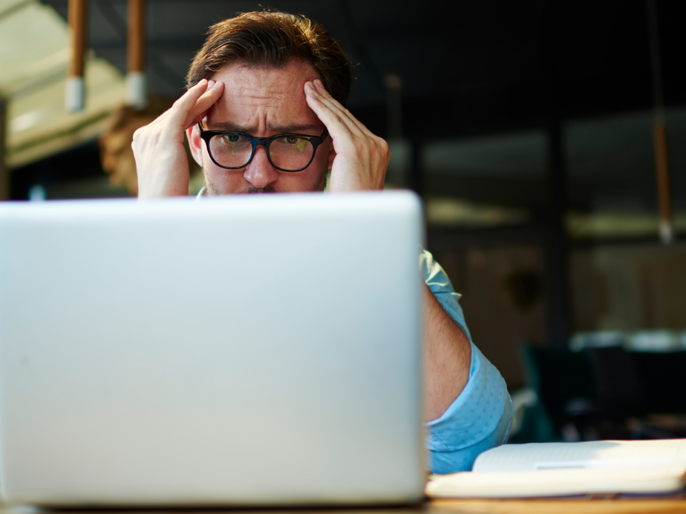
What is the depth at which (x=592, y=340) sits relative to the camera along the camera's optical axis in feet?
22.4

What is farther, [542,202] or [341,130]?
[542,202]

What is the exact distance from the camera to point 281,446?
1.72 ft

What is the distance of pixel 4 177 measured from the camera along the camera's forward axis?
20.6ft

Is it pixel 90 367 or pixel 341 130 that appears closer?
pixel 90 367

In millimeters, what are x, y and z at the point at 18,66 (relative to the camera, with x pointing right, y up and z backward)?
(-2709, 1592, -5867)

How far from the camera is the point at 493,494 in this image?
24.6 inches

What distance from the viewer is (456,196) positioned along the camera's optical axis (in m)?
7.22

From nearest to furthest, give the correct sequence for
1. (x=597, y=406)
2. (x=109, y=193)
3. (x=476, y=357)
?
(x=476, y=357) < (x=597, y=406) < (x=109, y=193)

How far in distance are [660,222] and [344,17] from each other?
11.8 ft

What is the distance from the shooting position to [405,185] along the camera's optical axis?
713cm

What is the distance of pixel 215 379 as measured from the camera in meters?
0.52

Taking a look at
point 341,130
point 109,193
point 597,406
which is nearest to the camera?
point 341,130

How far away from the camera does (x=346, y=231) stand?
0.52 meters

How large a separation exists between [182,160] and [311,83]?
13.5 inches

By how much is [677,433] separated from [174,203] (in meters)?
3.81

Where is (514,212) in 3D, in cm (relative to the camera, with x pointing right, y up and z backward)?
(168, 44, -711)

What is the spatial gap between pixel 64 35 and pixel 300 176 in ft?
16.7

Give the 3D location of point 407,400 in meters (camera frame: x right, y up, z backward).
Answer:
(0.05, -0.10, -0.52)

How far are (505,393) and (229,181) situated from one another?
2.14ft

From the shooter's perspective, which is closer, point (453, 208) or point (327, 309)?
point (327, 309)

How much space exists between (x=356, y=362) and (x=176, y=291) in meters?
0.14

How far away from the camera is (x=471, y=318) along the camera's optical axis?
282 inches
